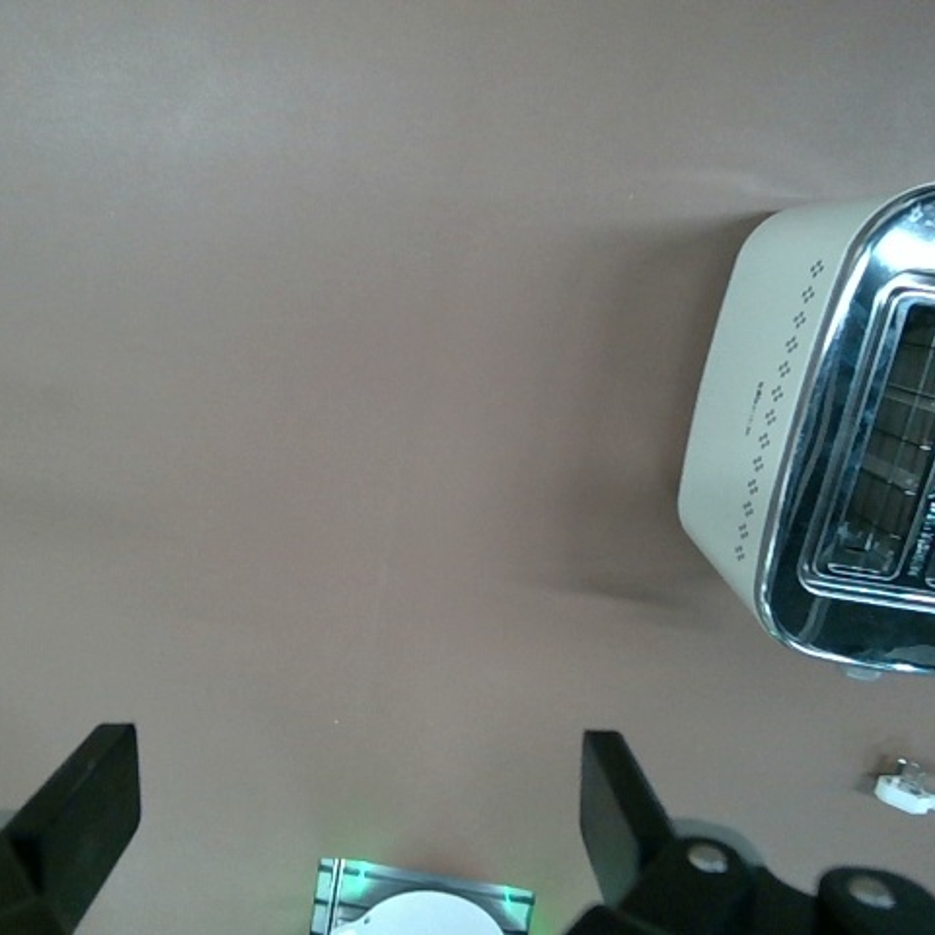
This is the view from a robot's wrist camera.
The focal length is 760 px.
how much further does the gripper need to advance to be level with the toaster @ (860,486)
0.25 m
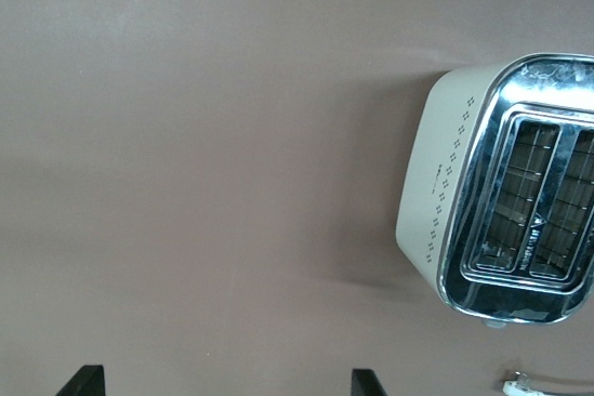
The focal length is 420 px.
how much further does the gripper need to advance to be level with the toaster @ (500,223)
0.25 m
